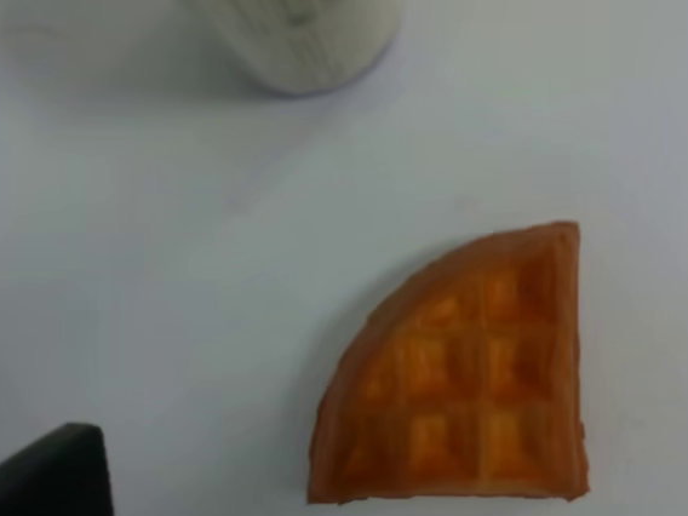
The true width of the waffle is 6.7 cm.
